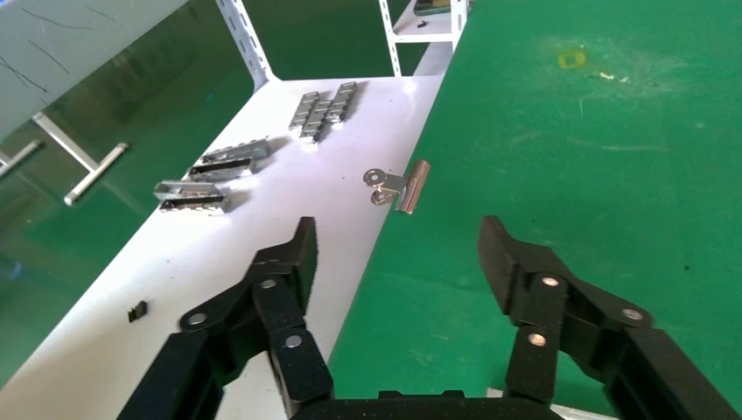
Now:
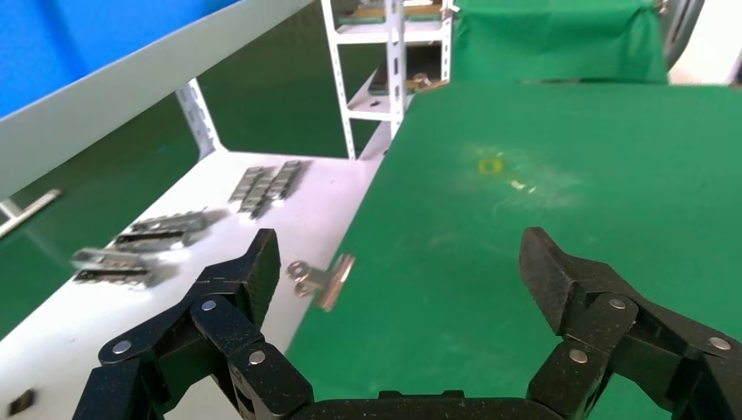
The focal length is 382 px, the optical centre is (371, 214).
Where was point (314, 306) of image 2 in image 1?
[394, 212]
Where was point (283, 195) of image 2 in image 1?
[342, 118]
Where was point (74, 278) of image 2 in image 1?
[159, 208]
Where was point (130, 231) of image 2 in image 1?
[201, 163]
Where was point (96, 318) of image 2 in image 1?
[184, 242]
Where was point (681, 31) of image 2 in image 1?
out of view
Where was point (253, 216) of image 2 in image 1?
[315, 140]
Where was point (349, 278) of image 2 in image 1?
[426, 183]
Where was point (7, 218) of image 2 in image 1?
[87, 171]
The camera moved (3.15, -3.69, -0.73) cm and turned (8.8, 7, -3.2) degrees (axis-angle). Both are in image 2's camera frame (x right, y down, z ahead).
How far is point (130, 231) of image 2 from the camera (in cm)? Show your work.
In image 1: (201, 163)
Lens distortion: small
Without the rotation = (201, 163) rotated by (-8.8, -7, 3.2) degrees = (146, 209)
Disparity in y = 209 - 231 = -22 px
Pixels from centre = 209 - 214 = -5 px
Depth = (focal length · move down - pixels from centre · move ahead) / disparity = (382 · (-3.69) - (-5) · (-0.73)) / (-22) = (-1409.58 - 3.65) / (-22) = -1413.23 / (-22) = 64.2 cm
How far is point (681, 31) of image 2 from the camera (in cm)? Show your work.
In image 1: out of view, so can't triangulate
Depth ≈ 134.4 cm
